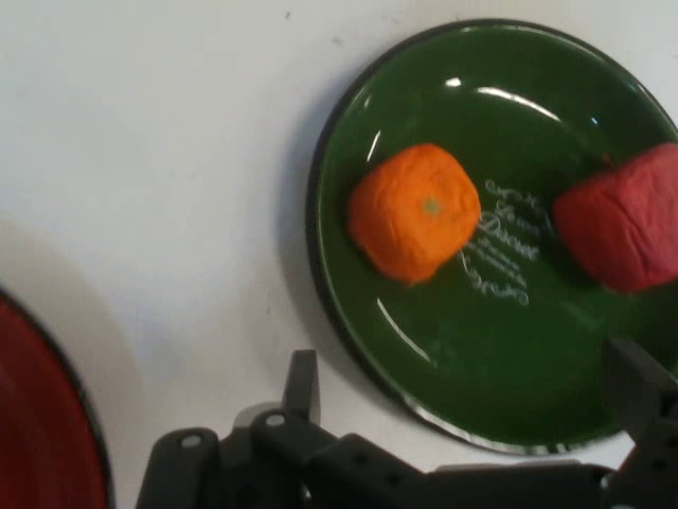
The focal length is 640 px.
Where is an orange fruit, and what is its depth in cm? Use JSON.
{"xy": [413, 212], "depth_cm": 30.0}
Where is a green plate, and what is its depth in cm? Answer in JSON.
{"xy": [444, 360], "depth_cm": 33.4}
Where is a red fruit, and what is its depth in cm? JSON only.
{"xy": [622, 218], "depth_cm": 31.3}
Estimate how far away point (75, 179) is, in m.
0.313
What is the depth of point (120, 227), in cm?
31.4
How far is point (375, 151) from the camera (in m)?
0.348
